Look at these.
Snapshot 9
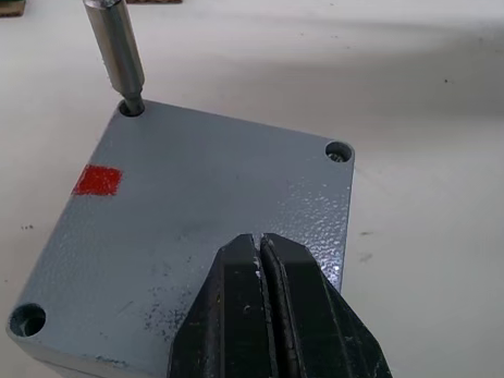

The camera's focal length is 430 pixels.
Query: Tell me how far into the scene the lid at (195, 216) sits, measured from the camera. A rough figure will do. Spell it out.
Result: Four inches.
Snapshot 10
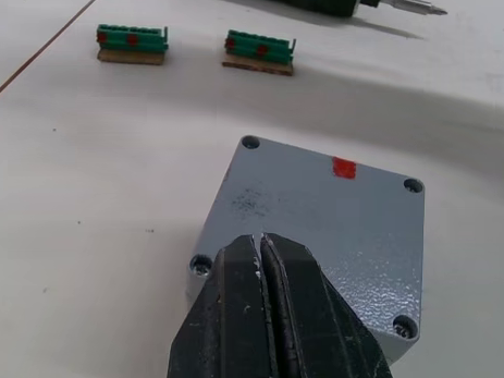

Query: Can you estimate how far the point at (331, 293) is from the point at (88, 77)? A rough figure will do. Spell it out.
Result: Ten inches.
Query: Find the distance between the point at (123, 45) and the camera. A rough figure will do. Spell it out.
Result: Eleven inches.
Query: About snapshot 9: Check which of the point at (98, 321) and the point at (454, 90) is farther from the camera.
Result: The point at (454, 90).
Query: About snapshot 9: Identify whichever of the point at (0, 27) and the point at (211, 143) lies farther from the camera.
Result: The point at (0, 27).
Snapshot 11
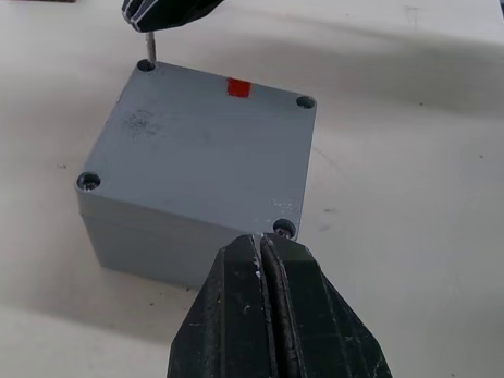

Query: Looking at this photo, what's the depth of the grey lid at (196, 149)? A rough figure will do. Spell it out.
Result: Six inches.
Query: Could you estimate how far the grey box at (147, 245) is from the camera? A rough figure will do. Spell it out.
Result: Six inches.
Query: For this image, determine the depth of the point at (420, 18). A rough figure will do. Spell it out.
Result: Thirteen inches.
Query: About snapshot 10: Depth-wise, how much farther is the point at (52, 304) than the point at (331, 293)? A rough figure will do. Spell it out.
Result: Four inches.
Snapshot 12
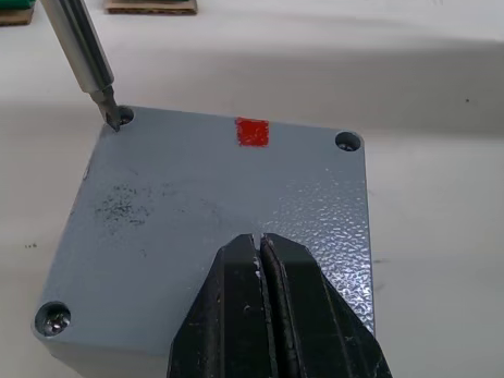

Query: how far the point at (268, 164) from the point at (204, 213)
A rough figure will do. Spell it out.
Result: One inch.
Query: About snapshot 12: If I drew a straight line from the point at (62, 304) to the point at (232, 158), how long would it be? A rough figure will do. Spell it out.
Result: Two inches.
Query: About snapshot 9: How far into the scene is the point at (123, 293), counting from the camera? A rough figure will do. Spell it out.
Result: Four inches.
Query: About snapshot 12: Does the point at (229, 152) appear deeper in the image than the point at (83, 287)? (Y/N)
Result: Y.
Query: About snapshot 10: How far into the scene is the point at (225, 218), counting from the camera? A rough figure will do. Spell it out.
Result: Six inches.
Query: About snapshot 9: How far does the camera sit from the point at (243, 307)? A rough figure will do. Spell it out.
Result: Three inches.
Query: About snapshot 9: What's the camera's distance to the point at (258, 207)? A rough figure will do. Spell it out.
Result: Four inches.
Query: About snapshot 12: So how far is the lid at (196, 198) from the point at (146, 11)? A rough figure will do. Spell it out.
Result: Seven inches.
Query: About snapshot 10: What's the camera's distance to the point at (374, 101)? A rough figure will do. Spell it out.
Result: Twelve inches.
